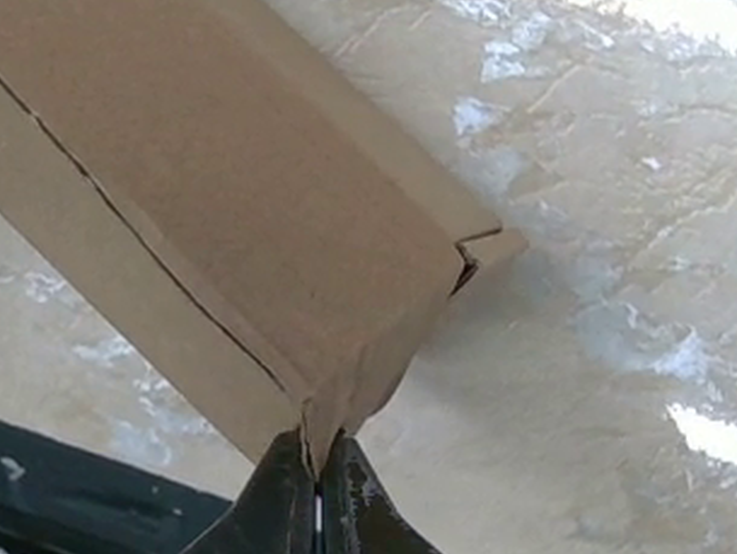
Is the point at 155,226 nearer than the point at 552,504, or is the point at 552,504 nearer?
the point at 155,226

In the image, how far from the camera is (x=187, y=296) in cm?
16.7

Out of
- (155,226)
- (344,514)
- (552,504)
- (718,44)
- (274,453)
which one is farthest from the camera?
(552,504)

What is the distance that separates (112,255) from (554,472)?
14.2cm

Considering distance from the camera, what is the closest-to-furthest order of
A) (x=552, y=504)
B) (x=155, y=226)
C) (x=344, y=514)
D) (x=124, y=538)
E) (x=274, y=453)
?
(x=344, y=514)
(x=274, y=453)
(x=155, y=226)
(x=552, y=504)
(x=124, y=538)

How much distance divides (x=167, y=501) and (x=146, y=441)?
0.066 ft

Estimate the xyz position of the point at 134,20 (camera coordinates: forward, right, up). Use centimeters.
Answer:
(19.8, -4.9, 5.3)

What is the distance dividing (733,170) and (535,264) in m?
0.053

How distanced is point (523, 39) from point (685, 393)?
0.100 meters

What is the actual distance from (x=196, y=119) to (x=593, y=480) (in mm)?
146

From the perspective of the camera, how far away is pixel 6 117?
0.578 ft

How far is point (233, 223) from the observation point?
0.564 feet

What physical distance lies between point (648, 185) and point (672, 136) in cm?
1.3

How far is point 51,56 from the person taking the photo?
18.2 centimetres

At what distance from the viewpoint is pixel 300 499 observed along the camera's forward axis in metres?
0.110

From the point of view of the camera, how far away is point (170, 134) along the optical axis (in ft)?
0.594

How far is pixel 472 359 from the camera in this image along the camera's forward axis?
0.258m

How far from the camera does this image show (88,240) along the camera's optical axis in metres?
0.175

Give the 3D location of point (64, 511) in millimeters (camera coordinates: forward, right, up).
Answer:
(285, -94, -72)

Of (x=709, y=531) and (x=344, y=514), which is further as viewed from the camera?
(x=709, y=531)

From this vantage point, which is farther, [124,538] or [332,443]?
[124,538]

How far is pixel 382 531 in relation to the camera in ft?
0.326

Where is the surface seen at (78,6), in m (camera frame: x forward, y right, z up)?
(0.194, -0.059, 0.055)
